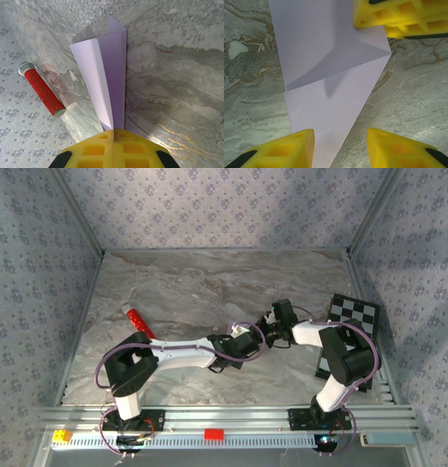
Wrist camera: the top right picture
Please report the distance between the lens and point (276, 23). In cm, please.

13.6 centimetres.

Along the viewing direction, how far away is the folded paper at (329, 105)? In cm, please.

12.6 centimetres.

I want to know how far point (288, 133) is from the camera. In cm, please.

13.0 centimetres.

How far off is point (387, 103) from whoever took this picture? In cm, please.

12.3 centimetres.

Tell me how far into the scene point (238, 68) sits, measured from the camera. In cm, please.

13.9 centimetres.

